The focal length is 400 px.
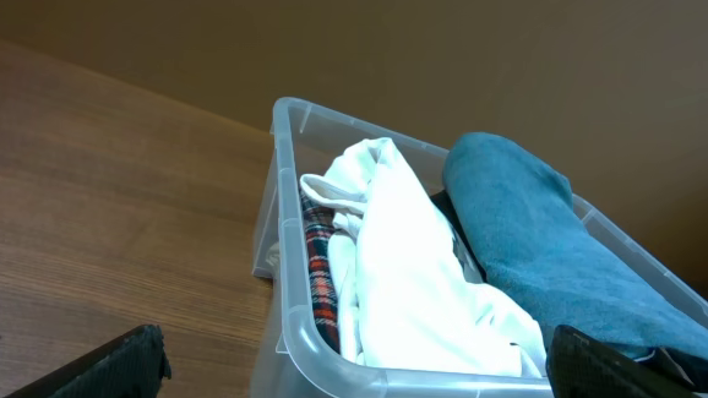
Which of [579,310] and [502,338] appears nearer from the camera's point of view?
[502,338]

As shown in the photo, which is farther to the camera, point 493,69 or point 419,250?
point 493,69

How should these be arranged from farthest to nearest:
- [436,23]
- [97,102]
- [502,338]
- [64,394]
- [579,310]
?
[436,23] → [97,102] → [579,310] → [502,338] → [64,394]

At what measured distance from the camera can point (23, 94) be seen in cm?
43.5

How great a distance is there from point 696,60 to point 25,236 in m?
0.833

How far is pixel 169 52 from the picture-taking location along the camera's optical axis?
0.539 meters

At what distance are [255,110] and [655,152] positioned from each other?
2.172ft

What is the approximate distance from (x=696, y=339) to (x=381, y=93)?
451 mm

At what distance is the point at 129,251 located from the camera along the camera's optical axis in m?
0.313

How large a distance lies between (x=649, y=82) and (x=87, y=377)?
75.3 cm

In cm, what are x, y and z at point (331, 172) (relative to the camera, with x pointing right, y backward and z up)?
(-1.7, -30.5, 2.0)

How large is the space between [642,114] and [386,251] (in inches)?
24.22

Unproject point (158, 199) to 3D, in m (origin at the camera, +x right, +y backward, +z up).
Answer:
(-0.185, -0.379, 0.000)

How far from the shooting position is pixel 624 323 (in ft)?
0.818

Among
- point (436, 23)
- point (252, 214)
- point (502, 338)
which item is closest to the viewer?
point (502, 338)

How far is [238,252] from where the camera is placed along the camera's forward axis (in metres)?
0.359

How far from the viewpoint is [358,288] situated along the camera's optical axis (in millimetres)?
210

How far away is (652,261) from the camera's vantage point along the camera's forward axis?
14.94 inches

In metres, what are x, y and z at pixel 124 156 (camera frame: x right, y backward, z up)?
(-0.238, -0.414, 0.044)

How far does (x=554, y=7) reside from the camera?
1.742 feet

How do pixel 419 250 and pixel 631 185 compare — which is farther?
pixel 631 185

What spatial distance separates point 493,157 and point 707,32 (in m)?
0.482

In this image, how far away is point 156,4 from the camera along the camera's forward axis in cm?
50.8
